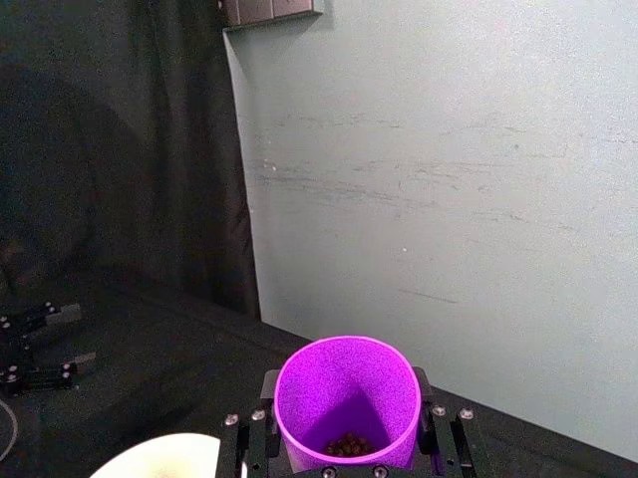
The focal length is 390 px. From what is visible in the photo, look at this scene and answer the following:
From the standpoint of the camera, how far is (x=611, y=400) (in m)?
0.650

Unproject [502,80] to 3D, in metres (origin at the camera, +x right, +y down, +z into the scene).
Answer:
(0.279, -0.241, 0.589)

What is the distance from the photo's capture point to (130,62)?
31.41 inches

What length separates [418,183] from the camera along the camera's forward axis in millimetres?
717

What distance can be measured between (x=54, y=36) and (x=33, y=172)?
0.862 feet

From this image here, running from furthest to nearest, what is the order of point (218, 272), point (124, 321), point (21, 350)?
point (218, 272), point (124, 321), point (21, 350)

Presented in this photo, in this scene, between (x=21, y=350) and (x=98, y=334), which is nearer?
(x=21, y=350)

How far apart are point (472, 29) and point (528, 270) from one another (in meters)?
0.395

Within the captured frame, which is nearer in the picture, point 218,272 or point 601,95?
point 601,95

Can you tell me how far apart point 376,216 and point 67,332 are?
1.893 feet

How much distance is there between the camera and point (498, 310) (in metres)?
0.707

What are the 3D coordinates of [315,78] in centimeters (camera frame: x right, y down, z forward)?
(-0.6, -31.8, 76.9)

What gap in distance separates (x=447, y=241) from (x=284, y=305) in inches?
19.05

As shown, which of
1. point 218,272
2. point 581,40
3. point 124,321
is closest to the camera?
point 581,40

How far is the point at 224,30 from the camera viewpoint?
0.825 metres

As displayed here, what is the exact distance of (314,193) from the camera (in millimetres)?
858

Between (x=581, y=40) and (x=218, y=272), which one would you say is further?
(x=218, y=272)

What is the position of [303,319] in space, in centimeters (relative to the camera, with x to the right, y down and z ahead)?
(-3.8, 20.5, 101.0)

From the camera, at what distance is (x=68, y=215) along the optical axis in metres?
0.812

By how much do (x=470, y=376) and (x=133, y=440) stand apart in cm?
62.6

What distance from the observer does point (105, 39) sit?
2.530ft

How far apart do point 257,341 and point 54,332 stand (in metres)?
0.336

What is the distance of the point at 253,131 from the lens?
0.900 m
